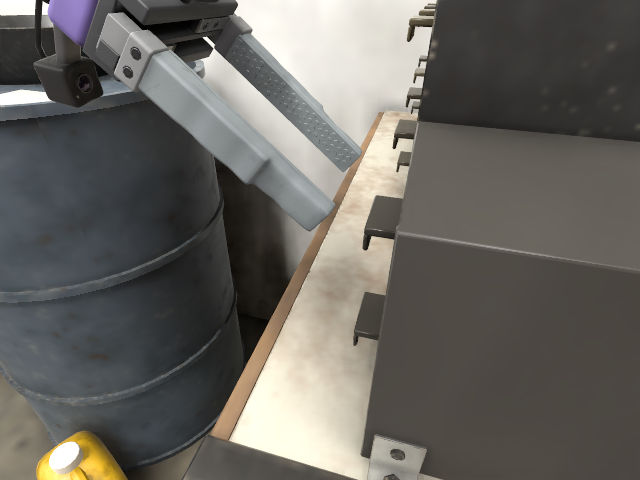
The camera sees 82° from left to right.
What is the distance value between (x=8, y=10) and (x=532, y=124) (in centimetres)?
133.2

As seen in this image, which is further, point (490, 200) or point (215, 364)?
point (215, 364)

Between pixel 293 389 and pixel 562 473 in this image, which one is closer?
pixel 562 473

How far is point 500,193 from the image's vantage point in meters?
0.157

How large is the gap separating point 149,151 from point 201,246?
0.246 metres

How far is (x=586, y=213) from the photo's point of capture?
144 millimetres

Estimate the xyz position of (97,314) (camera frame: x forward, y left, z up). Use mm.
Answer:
(677, 407, -136)

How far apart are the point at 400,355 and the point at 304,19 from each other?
83.7cm

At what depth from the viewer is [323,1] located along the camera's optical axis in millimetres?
779

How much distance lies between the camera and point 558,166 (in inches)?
7.21

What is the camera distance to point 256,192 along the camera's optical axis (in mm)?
1086

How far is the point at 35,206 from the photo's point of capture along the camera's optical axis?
542 mm

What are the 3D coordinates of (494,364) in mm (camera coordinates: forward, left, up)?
(152, -72, -51)

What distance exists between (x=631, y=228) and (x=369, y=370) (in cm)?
18.5

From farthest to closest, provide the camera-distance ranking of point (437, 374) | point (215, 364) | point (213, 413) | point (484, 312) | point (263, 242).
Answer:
point (263, 242), point (213, 413), point (215, 364), point (437, 374), point (484, 312)

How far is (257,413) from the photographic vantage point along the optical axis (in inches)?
9.52

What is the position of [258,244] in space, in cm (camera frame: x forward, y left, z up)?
(119.3, 19.9, -1.5)

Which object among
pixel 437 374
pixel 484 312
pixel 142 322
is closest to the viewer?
pixel 484 312

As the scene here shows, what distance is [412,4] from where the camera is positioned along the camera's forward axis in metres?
0.741

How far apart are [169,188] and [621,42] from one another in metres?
0.639

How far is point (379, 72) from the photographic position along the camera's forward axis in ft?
2.704

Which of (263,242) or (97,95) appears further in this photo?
(263,242)

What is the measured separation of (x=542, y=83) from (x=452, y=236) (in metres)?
0.151
